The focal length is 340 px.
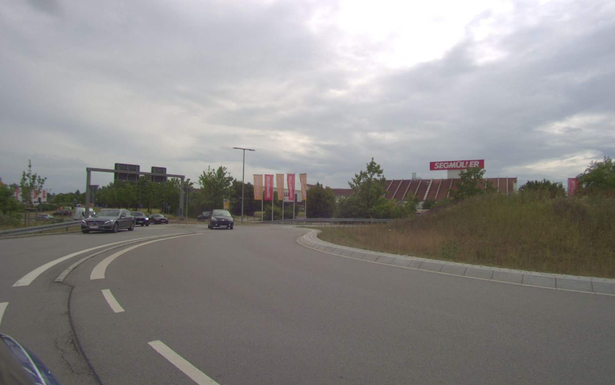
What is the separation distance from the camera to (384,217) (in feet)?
165

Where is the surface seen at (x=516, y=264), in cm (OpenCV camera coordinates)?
(611, 206, 1007)

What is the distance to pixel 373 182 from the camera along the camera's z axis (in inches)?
1981

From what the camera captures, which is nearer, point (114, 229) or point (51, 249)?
point (51, 249)

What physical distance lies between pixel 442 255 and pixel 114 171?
44.3 m

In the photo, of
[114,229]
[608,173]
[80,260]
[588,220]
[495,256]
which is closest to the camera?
[80,260]

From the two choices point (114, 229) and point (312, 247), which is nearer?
point (312, 247)

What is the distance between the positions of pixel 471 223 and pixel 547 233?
15.0ft

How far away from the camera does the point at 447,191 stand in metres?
54.9

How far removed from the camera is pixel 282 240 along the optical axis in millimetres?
16269

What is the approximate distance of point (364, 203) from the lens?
50302 mm

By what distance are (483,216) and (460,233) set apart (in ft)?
8.17

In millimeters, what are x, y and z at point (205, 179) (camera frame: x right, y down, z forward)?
(-20288, -2482, 67251)

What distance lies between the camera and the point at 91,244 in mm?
13961

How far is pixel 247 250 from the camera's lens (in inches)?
468

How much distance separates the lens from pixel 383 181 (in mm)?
50746

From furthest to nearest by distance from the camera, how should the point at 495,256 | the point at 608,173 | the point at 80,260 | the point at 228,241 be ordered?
the point at 608,173
the point at 228,241
the point at 495,256
the point at 80,260

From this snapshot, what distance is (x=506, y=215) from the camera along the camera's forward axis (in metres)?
13.7

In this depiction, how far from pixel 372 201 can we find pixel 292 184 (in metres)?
12.8

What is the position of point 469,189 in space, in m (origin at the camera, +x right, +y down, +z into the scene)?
(24.05, -0.44, 50.95)

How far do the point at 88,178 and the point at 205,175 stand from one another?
81.0 feet

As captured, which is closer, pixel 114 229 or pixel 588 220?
pixel 588 220

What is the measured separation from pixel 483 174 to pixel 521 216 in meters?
42.6
